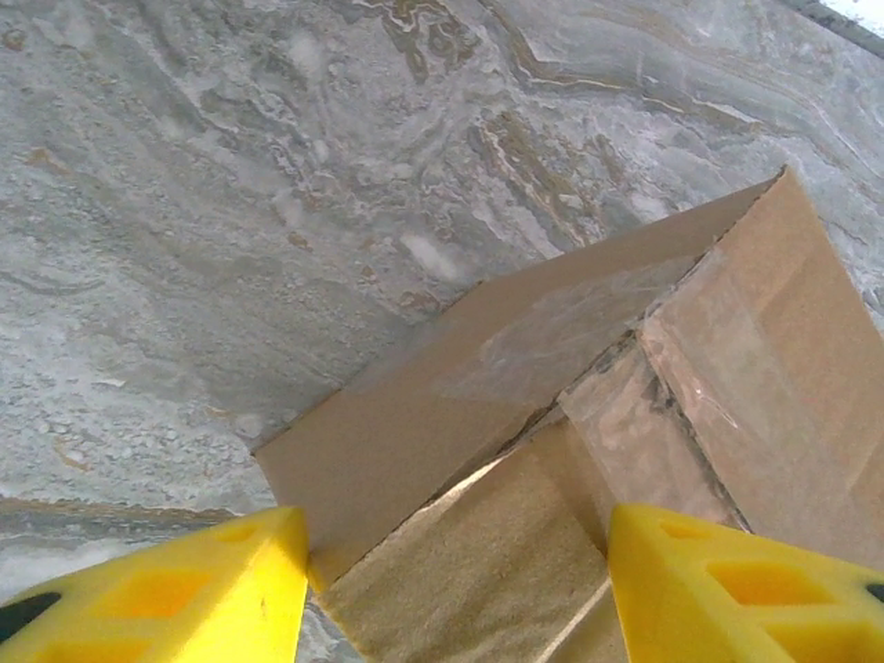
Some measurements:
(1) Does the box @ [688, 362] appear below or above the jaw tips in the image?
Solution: In the image, the box @ [688, 362] is above the jaw tips.
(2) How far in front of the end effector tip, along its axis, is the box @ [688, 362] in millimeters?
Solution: 22 millimetres ahead.
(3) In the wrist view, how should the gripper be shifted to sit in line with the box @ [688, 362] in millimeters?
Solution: 44 millimetres right and 22 millimetres up to line up with the box @ [688, 362].
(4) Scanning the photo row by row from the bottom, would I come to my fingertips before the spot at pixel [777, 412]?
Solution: Yes.
